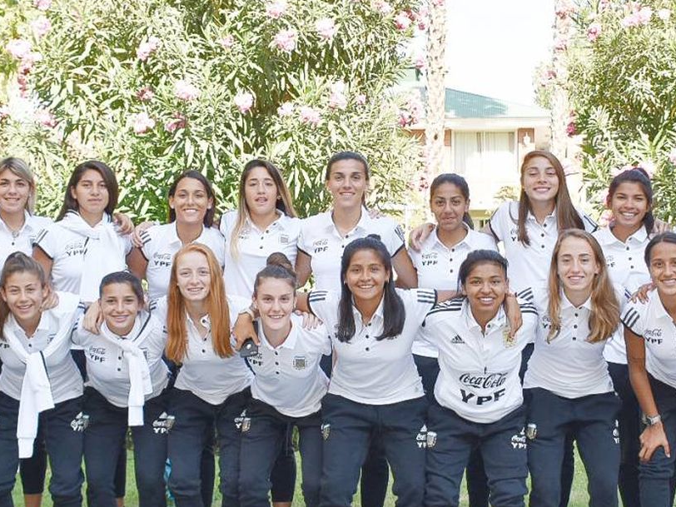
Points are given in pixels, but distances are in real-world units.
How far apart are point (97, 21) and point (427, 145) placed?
24.8ft

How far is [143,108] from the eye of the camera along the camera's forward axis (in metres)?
8.18

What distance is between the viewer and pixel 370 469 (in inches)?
225

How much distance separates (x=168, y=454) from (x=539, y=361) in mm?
1729

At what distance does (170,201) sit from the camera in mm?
6138

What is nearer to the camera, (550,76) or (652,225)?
(652,225)

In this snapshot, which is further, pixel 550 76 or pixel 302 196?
pixel 550 76

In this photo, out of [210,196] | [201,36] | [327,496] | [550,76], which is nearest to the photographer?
[327,496]

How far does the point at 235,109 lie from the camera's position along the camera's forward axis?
829 cm

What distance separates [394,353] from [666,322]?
46.1 inches

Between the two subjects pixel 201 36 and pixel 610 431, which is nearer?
pixel 610 431

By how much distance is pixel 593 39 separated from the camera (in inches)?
406

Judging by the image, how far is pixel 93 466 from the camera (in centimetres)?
548

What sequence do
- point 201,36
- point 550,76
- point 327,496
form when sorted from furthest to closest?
1. point 550,76
2. point 201,36
3. point 327,496

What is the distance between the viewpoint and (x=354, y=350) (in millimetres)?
5055

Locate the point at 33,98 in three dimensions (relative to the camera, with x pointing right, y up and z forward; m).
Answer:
(-2.18, 1.11, 8.68)

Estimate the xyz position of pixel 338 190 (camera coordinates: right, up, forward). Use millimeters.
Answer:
(3, 297, 5626)

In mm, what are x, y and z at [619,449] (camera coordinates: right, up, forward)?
(1214, -842, 5080)

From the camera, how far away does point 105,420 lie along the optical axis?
217 inches

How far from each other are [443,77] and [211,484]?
429 inches

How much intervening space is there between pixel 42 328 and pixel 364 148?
3.64 meters

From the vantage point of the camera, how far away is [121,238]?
599 cm

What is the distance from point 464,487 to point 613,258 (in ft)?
8.60
